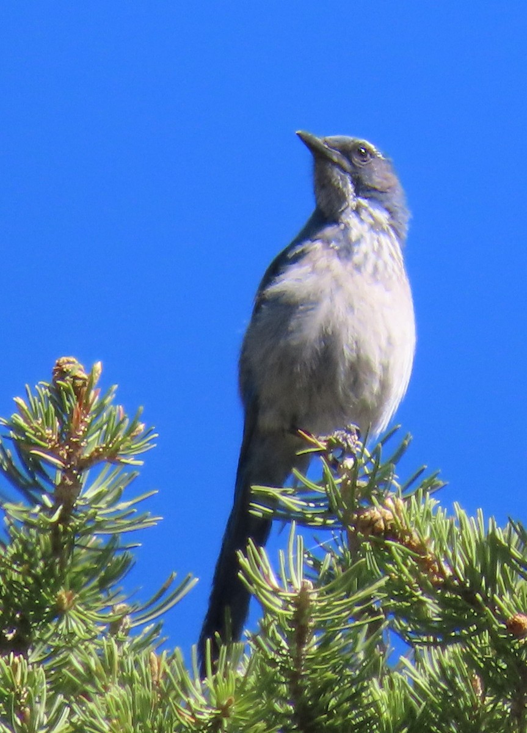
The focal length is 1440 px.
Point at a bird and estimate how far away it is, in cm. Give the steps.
Location: (319, 347)
Opposite edges: (205, 669), (381, 156)
Size in the image = √((381 − 205)² + (669 − 156)²) = 542 px
Real size ≈ 24.0 cm
Distance from the camera = focal length × real size / size in the image = 1440 × 24.0 / 542 = 63.8 cm
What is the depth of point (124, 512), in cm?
39.6
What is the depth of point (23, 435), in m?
0.39
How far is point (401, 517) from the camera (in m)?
0.39
